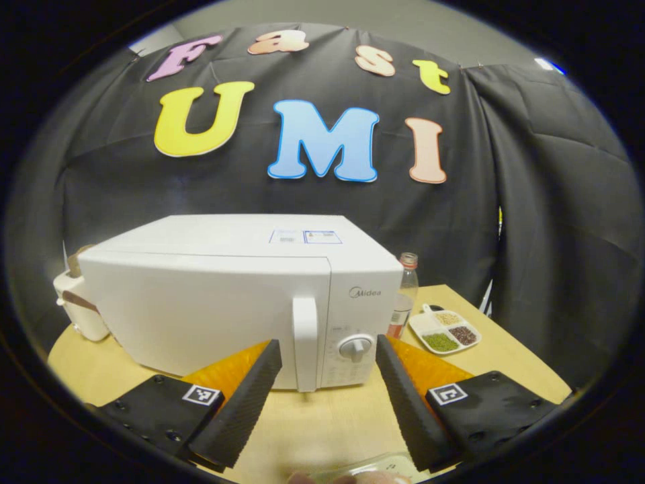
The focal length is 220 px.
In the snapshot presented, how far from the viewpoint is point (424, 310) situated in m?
0.515

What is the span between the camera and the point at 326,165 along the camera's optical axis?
2.238 ft

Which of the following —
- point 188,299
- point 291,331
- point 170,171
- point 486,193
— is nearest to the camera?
point 188,299

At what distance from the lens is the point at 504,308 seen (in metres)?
0.623

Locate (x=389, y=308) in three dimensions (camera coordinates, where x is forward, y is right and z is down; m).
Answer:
(0.219, 0.074, 0.083)

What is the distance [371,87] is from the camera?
615mm

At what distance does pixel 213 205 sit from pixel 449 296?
842 millimetres

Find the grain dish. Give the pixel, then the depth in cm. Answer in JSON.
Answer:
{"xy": [445, 331], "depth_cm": 41.4}

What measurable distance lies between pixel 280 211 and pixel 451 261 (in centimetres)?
74.0

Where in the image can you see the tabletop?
(327, 423)

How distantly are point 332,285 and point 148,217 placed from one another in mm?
719

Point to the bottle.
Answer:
(402, 296)

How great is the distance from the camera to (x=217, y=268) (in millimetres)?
184

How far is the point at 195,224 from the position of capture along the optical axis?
342 millimetres

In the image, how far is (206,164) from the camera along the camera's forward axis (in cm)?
59.0

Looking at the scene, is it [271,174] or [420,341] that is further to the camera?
[271,174]

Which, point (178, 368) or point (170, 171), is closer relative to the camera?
point (178, 368)

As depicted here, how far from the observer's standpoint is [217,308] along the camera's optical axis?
0.195 metres

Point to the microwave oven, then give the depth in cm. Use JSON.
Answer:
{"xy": [233, 296], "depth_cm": 19.3}

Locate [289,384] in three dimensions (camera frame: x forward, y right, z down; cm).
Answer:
(25.4, -5.1, 24.2)

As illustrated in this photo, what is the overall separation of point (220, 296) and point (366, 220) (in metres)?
0.627
